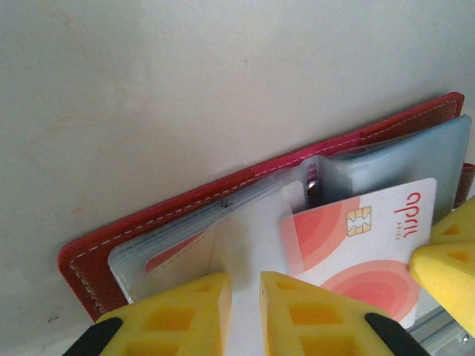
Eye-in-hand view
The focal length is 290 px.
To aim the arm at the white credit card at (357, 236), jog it 4 centimetres to the right and 1 centimetre up.
